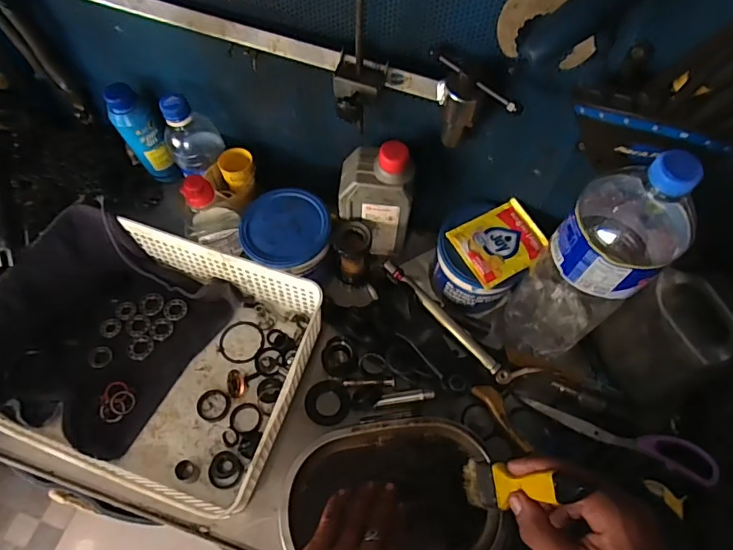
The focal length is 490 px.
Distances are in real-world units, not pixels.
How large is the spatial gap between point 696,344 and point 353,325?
0.334m

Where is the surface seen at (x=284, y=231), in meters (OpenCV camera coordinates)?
(-0.093, -0.050, 0.554)

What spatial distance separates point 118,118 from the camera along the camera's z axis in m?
0.577

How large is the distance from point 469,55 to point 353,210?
0.199 metres

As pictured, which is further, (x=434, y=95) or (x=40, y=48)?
(x=40, y=48)

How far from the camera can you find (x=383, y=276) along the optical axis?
0.606 m

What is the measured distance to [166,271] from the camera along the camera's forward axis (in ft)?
1.998

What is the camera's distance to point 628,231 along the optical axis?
45.4 centimetres

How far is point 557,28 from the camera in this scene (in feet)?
0.971

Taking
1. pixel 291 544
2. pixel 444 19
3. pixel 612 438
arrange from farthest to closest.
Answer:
pixel 612 438
pixel 291 544
pixel 444 19

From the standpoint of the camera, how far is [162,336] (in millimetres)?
578

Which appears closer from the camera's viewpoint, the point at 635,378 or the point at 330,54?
the point at 330,54

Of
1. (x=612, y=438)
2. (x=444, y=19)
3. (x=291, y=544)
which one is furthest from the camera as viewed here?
(x=612, y=438)

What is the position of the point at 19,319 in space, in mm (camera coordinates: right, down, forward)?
(-382, 49, 540)

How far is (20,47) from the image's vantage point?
1.858ft

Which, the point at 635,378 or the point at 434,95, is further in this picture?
the point at 635,378

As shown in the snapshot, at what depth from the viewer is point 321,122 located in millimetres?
565

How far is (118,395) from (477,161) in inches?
18.36

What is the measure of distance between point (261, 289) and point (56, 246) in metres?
0.238

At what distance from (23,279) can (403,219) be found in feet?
1.394

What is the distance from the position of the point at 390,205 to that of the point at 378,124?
87mm

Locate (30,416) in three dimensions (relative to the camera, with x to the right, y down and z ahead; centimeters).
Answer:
(-35.7, 15.0, 52.1)

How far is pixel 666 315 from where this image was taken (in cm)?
45.2
